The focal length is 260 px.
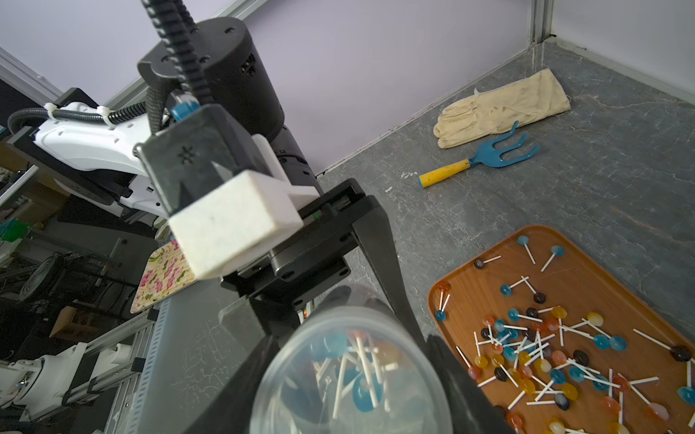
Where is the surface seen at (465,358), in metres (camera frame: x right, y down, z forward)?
(0.164, 0.183, 0.360)

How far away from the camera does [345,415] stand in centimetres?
7.4

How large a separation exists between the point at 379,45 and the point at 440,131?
0.23 meters

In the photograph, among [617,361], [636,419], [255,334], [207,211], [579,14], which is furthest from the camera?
[579,14]

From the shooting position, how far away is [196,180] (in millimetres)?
70

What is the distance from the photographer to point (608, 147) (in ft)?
1.37

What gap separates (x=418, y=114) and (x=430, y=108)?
1.44 inches

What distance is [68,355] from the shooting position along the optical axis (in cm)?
76.7

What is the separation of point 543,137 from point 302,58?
514 mm

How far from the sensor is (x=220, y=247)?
0.07 meters

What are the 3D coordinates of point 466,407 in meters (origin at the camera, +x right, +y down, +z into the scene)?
(0.030, 0.044, 0.065)

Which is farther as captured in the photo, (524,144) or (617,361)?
(524,144)

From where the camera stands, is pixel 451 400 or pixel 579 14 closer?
pixel 451 400

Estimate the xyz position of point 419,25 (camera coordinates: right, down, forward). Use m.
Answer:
(0.162, -0.404, 0.564)

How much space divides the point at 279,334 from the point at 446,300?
327 mm

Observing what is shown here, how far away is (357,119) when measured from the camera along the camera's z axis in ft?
2.23

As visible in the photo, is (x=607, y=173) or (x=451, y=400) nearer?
(x=451, y=400)

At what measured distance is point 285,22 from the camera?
51.2cm

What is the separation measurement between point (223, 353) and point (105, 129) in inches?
18.70

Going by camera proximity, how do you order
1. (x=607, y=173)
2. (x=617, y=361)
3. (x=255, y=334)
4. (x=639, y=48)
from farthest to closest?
(x=639, y=48) → (x=607, y=173) → (x=617, y=361) → (x=255, y=334)

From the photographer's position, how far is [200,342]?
61.7cm

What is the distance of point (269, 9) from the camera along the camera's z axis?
0.49m

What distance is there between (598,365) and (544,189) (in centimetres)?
24.5
